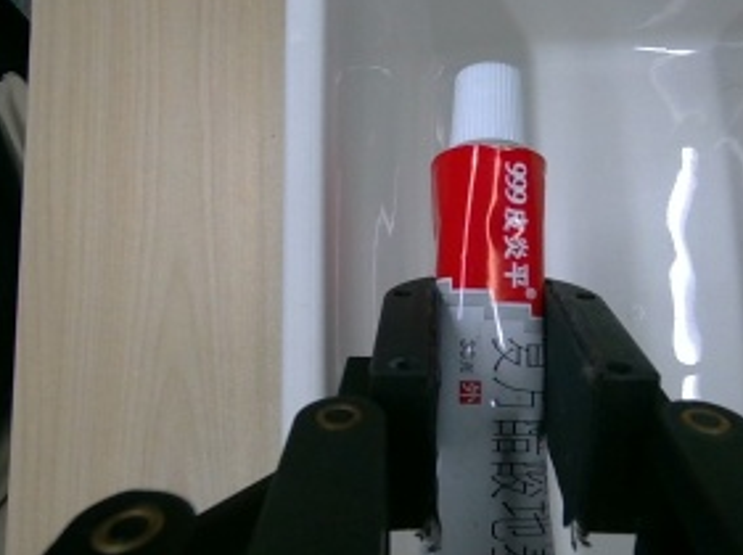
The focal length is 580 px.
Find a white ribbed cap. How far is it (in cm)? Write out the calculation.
Location: (487, 83)
Edges: (456, 103), (519, 103)
Apparent size = 519 − 456 = 63 px
Physical size ≈ 1.4 cm
Depth = focal length × physical size / apparent size = 580 × 1.4 / 63 = 12.9 cm
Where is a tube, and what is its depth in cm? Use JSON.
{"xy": [490, 553], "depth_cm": 8.7}
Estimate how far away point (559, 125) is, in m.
0.230
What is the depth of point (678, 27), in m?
0.223
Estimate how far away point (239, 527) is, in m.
0.064
